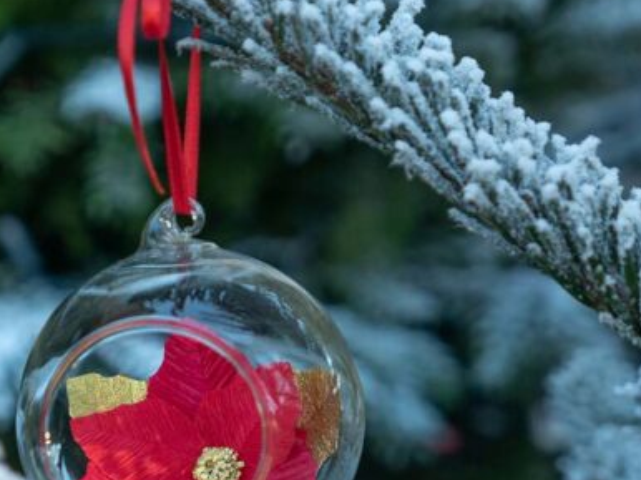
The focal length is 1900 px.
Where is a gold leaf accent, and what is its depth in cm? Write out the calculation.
Location: (319, 412)
Endpoints: (314, 369), (324, 460)
Size in pixels = sqrt((324 - 314)^2 + (460 - 369)^2) = 92 px
Physical size ≈ 2.2 cm
Distance from the camera = focal length * physical size / size in pixels = 1900 * 2.2 / 92 = 45.4 cm
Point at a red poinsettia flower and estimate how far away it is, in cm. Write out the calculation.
Location: (200, 455)
Endpoints: (87, 455), (309, 455)
Size in pixels = 309 - 87 = 222 px
Physical size ≈ 5.2 cm
Distance from the camera = focal length * physical size / size in pixels = 1900 * 5.2 / 222 = 44.5 cm
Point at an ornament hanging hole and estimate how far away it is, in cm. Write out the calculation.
Location: (173, 225)
Endpoints: (141, 238), (205, 213)
Size in pixels = sqrt((205 - 141)^2 + (238 - 213)^2) = 69 px
Physical size ≈ 1.7 cm
Distance from the camera = focal length * physical size / size in pixels = 1900 * 1.7 / 69 = 46.8 cm
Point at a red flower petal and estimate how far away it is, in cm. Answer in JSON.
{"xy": [143, 450], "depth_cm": 44.6}
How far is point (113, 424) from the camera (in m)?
0.450
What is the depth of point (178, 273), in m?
0.454
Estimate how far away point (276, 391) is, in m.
0.439
